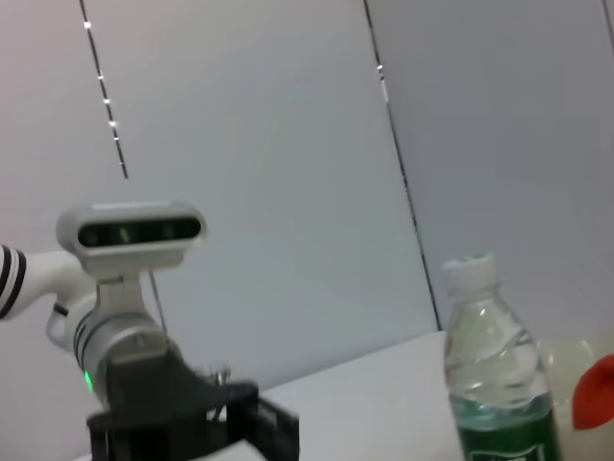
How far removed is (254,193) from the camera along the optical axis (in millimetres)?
915

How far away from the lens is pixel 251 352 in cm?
91.1

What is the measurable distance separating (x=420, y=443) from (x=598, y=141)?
351 millimetres

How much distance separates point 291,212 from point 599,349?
0.468 m

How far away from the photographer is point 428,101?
2.941 ft

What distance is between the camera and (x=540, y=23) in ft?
2.263

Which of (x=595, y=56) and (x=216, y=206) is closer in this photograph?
(x=595, y=56)

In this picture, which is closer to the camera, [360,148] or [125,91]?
[125,91]

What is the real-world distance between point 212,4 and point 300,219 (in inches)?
12.84

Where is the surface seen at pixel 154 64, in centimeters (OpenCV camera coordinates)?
(-20.7, -22.5, 87.1)

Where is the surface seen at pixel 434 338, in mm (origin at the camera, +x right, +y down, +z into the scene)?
(193, 163, 969)

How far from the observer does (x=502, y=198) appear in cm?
80.5

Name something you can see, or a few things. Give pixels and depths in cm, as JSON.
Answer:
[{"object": "orange", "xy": [601, 386], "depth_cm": 46.9}]

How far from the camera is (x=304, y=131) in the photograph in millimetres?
940

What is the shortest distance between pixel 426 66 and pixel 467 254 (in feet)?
0.873

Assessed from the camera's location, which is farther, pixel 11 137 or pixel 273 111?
pixel 273 111

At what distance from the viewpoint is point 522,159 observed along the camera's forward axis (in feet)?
2.490

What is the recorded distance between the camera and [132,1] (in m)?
0.864
